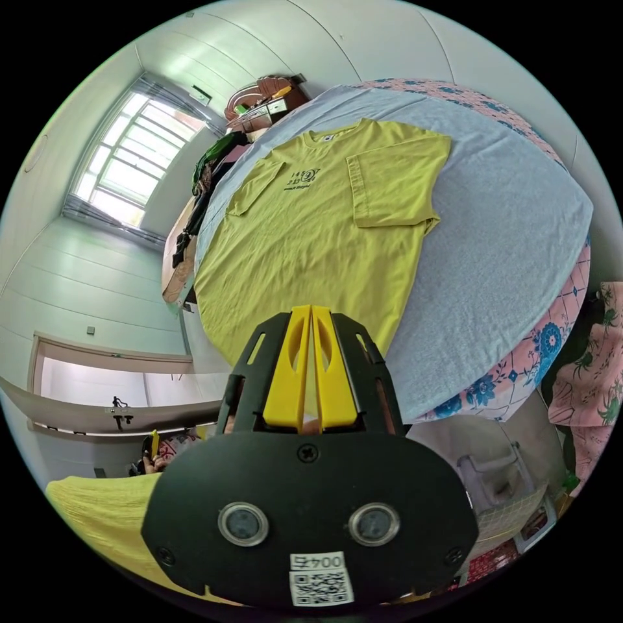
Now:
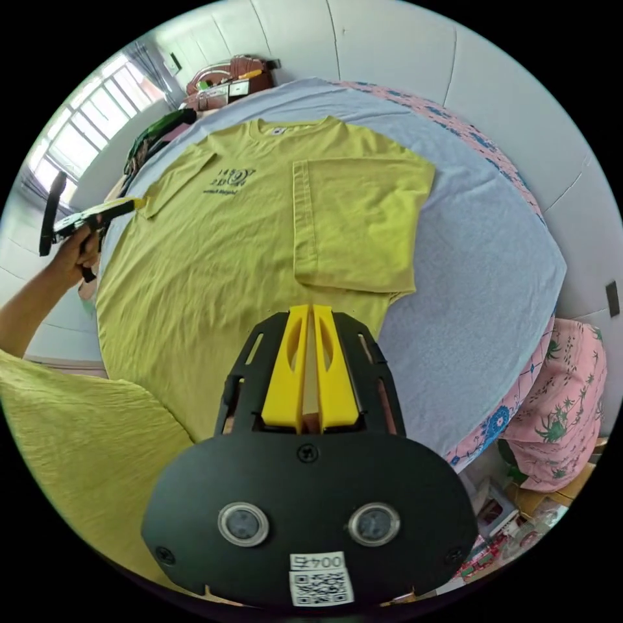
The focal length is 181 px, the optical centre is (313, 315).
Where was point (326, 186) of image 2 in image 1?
[372, 168]
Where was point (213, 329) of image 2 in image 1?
[305, 269]
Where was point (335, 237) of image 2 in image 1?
[380, 197]
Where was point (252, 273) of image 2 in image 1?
[331, 230]
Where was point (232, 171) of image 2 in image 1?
[302, 172]
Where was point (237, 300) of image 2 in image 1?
[322, 247]
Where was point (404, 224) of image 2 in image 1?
[428, 181]
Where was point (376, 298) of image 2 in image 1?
[416, 228]
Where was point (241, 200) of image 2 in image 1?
[315, 189]
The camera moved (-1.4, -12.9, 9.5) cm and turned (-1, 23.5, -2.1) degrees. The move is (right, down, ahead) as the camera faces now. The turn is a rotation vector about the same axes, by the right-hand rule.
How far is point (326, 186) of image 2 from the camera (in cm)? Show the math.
Match in image 1: (372, 168)
Lens distortion: too large to triangulate
Estimated depth ≈ 26.4 cm
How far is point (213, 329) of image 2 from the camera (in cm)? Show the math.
Match in image 1: (305, 269)
Lens distortion: too large to triangulate
Estimated depth ≈ 24.3 cm
